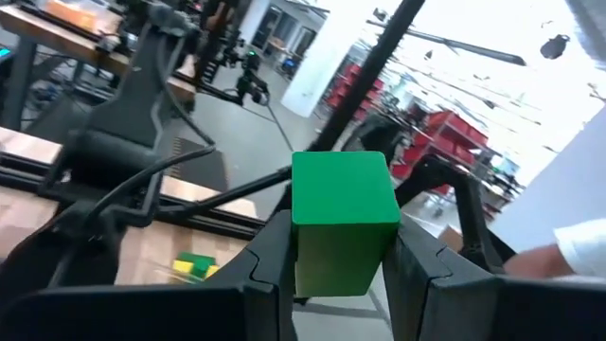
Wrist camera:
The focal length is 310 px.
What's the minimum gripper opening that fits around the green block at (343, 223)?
I'd estimate 31 millimetres.
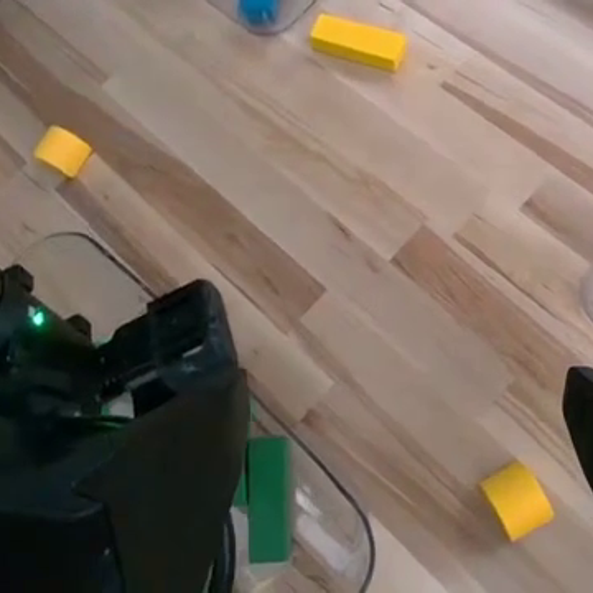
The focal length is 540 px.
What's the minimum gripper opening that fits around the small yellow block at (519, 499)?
I'd estimate 33 millimetres.
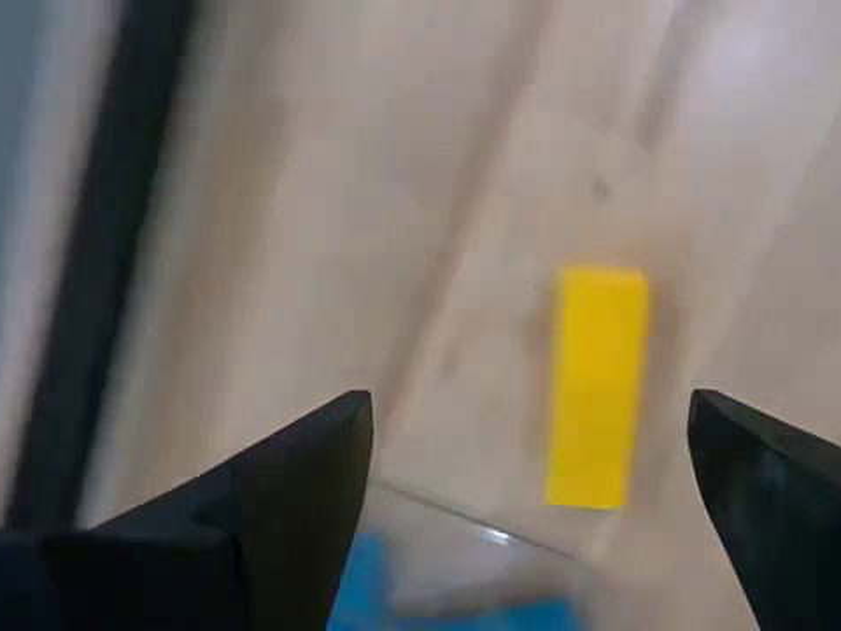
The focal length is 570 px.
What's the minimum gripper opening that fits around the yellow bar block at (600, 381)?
I'd estimate 28 millimetres.
